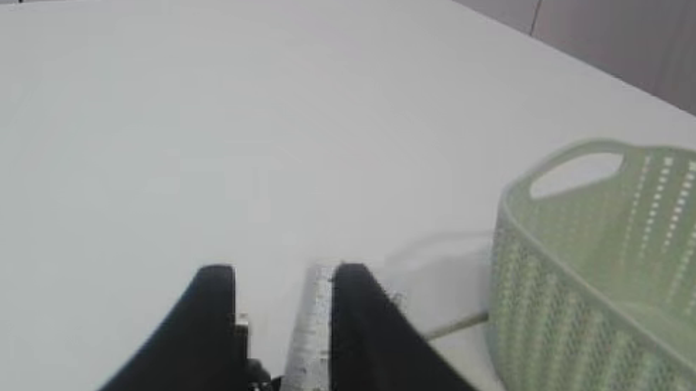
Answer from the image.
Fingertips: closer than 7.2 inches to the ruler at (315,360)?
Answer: Yes.
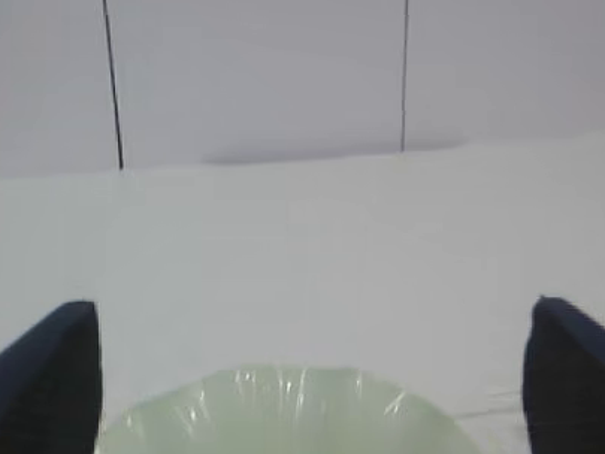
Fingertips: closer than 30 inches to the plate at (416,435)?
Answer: Yes.
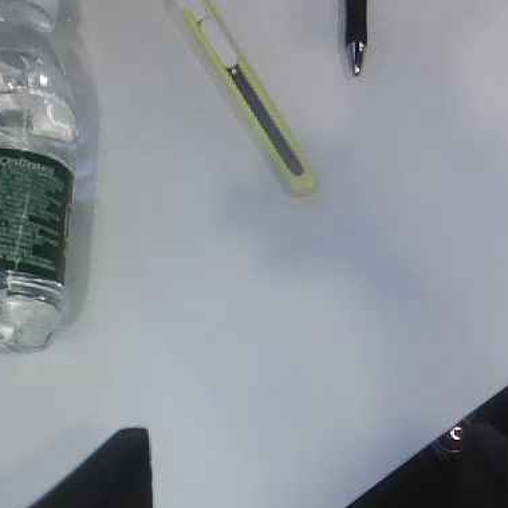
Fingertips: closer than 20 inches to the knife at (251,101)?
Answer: Yes.
